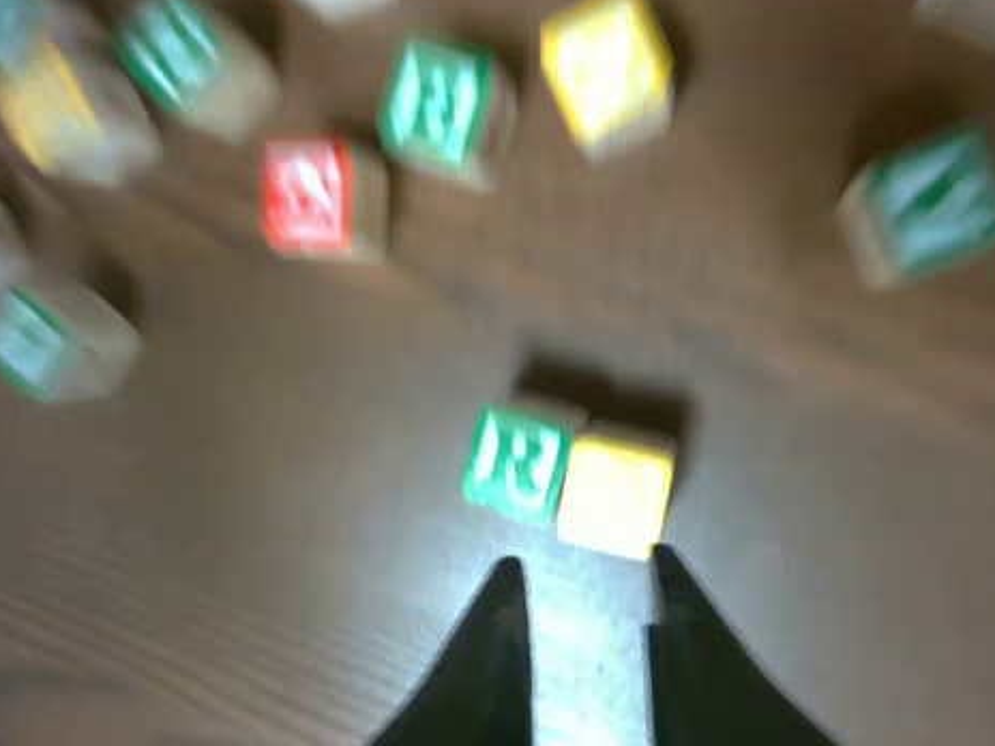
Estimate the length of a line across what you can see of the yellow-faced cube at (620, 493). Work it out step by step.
Real size ≈ 3.0 cm
Edges: (566, 483), (667, 503)
Apparent size = √((667 - 566)² + (503 - 483)²) = 103 px
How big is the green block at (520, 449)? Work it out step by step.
Real size ≈ 3.3 cm
Edges: (505, 515), (530, 411)
Apparent size = √((530 - 505)² + (515 - 411)²) = 107 px
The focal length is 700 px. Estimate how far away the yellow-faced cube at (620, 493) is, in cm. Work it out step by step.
Distance = focal length · real size / apparent size = 700 · 3.0 / 103 = 20.4 cm
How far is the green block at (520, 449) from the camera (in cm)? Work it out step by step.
Distance = focal length · real size / apparent size = 700 · 3.3 / 107 = 21.6 cm
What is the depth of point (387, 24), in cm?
24.2
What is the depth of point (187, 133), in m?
0.259
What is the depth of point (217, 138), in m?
0.257
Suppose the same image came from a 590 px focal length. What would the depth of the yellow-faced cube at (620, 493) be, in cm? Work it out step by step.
Distance = focal length · real size / apparent size = 590 · 3.0 / 103 = 17.2 cm
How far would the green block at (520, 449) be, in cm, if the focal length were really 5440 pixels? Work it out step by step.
Distance = focal length · real size / apparent size = 5440 · 3.3 / 107 = 167.8 cm
